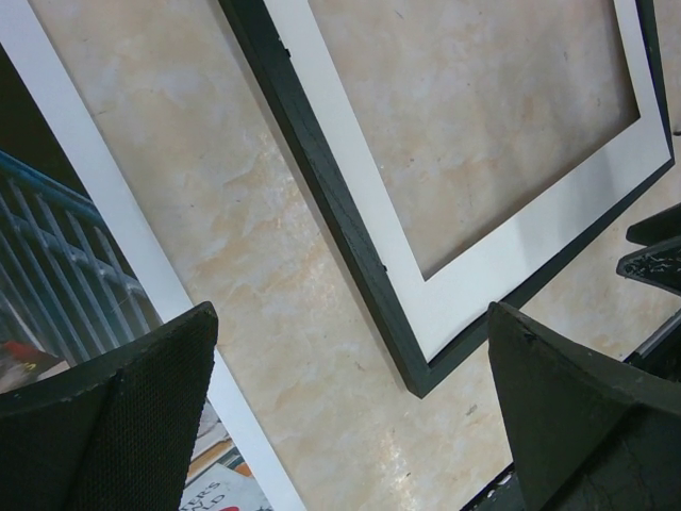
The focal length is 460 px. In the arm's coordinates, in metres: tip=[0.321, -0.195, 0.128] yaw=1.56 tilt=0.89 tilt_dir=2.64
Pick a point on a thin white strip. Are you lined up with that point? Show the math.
Thin white strip: pixel (246, 430)
Where the gripper would land if lowered vertically: (246, 271)
Error right in the image ≈ -0.002 m
Error up in the image ≈ -0.091 m
Image right, in the arm's axes = (cos(yaw), sin(yaw)) = (cos(1.56), sin(1.56)) = (0.011, 1.000)
Image up, in the arm's axes = (-sin(yaw), cos(yaw)) = (-1.000, 0.011)
Move = error right × image right + error up × image up = -0.002 × (0.011, 1.000) + (-0.091) × (-1.000, 0.011) = (0.091, -0.003) m
Goal = tip + move = (0.321, -0.195) + (0.091, -0.003) = (0.412, -0.198) m
Length of the move = √(0.091² + (-0.003)²) = 0.091 m
Lined up (within 0.02 m)? 0.091 ≥ 0.02, so no
